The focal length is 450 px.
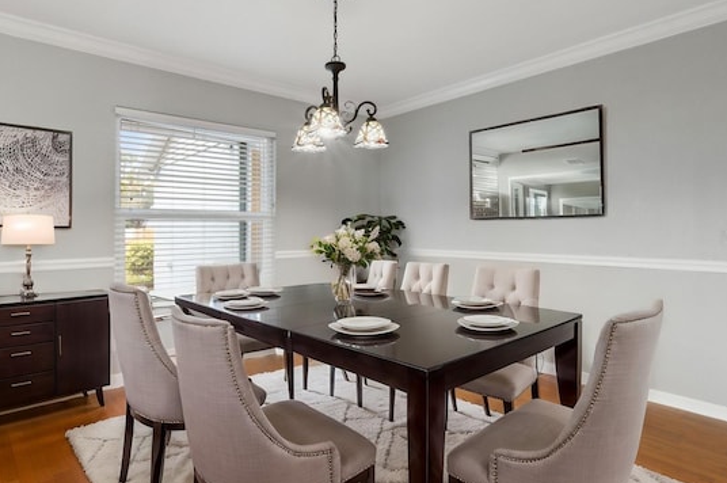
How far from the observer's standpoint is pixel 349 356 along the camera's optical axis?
5.48ft

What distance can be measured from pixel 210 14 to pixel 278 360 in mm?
3021

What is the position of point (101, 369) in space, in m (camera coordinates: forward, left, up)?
(3.10, 1.87, -0.91)

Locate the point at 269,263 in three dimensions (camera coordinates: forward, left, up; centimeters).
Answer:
(447, 95, -22)

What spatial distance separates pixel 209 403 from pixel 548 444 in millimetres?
1167

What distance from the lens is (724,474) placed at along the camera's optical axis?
241 centimetres

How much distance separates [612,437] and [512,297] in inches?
59.1

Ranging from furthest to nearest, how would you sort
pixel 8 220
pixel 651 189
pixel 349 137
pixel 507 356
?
pixel 349 137, pixel 651 189, pixel 8 220, pixel 507 356

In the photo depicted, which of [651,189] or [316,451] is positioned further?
[651,189]

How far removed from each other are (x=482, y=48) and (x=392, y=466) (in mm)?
3114

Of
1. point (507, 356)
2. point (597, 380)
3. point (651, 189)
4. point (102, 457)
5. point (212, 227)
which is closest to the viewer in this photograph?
point (597, 380)

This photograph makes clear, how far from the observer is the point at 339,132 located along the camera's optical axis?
2.59 m

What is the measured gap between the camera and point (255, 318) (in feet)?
7.14

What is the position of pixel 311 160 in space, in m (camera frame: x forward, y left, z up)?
(4.80, 0.57, 0.87)

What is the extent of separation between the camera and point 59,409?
3.02 meters

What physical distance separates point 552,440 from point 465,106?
353cm

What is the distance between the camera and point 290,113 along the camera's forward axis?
4601 millimetres

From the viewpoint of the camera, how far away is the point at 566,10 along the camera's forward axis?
3.08m

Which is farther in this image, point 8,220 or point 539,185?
point 539,185

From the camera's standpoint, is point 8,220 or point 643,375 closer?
point 643,375

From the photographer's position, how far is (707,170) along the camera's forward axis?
125 inches

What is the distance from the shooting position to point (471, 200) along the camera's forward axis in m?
4.49

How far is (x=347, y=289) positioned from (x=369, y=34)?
1975mm
